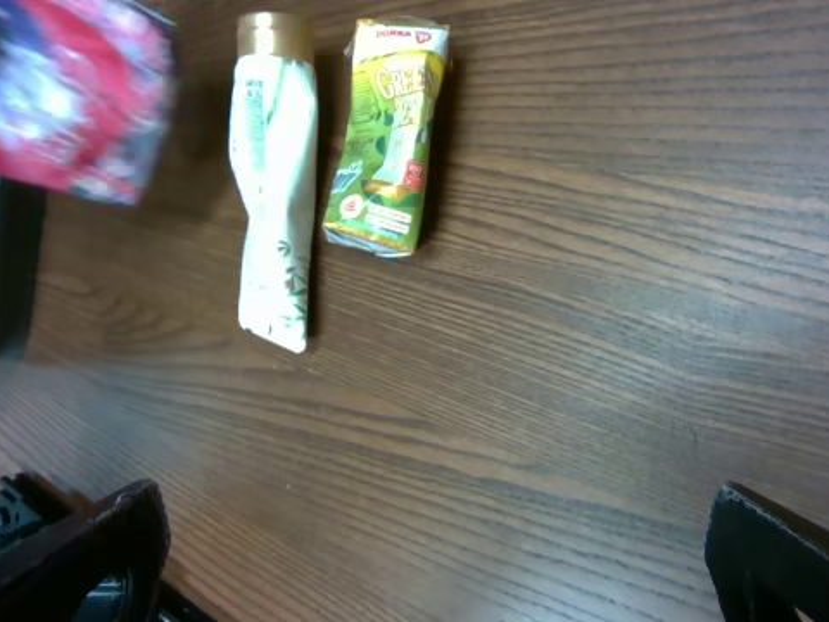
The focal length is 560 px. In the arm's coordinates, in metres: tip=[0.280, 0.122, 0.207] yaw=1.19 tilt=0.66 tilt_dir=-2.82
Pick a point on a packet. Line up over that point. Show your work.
Packet: pixel (398, 59)
Going straight down, the gripper lands at: (624, 398)
Offset right in the picture ≈ -0.112 m
Offset up in the picture ≈ 0.187 m
Picture right, in the arm's axes = (cos(yaw), sin(yaw)) = (cos(1.19), sin(1.19)) = (0.372, 0.928)
Picture up, in the arm's axes = (-sin(yaw), cos(yaw)) = (-0.928, 0.372)
Move = offset right × picture right + offset up × picture up = -0.112 × (0.372, 0.928) + 0.187 × (-0.928, 0.372) = (-0.215, -0.034) m
New position = tip + move = (0.280, 0.122) + (-0.215, -0.034) = (0.065, 0.088) m
Distance to move = √((-0.215)² + (-0.034)²) = 0.218 m
Lined up before moving (within 0.02 m)? 0.218 ≥ 0.02, so no
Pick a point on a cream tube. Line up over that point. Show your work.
Cream tube: pixel (272, 128)
Going straight down, the gripper lands at: (624, 398)
Offset right in the picture ≈ -0.205 m
Offset up in the picture ≈ 0.162 m
Picture right, in the arm's axes = (cos(yaw), sin(yaw)) = (cos(1.19), sin(1.19)) = (0.372, 0.928)
Picture up, in the arm's axes = (-sin(yaw), cos(yaw)) = (-0.928, 0.372)
Move = offset right × picture right + offset up × picture up = -0.205 × (0.372, 0.928) + 0.162 × (-0.928, 0.372) = (-0.227, -0.130) m
New position = tip + move = (0.280, 0.122) + (-0.227, -0.130) = (0.053, -0.008) m
Distance to move = √((-0.227)² + (-0.130)²) = 0.262 m
Lined up before moving (within 0.02 m)? 0.262 ≥ 0.02, so no
